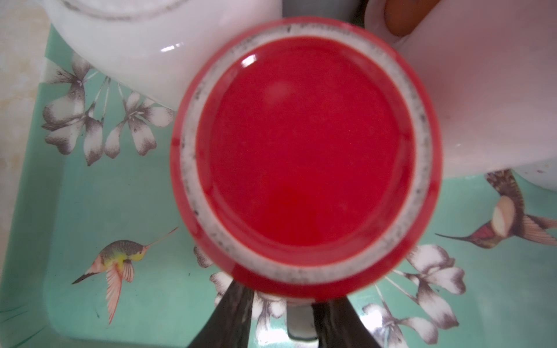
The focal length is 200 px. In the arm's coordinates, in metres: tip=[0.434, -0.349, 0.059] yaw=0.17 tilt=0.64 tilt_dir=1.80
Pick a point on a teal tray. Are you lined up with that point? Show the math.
Teal tray: at (121, 196)
Spot straight below the gripper: (284, 256)
Offset right in the picture ≈ -0.122 m
Offset up in the picture ≈ 0.039 m
Picture right, in the arm's axes = (cos(yaw), sin(yaw)) = (cos(0.17), sin(0.17)) = (0.986, 0.169)
Picture up, in the arm's axes = (-sin(yaw), cos(yaw)) = (-0.169, 0.986)
Move = offset right × picture right + offset up × picture up = -0.122 × (0.986, 0.169) + 0.039 × (-0.169, 0.986) = (-0.127, 0.018) m
Target = tip + move = (0.434, -0.349) + (-0.127, 0.018) = (0.307, -0.331) m
Length of the move = √((-0.127)² + 0.018²) = 0.128 m
Lined up (within 0.02 m)? 0.128 ≥ 0.02, so no
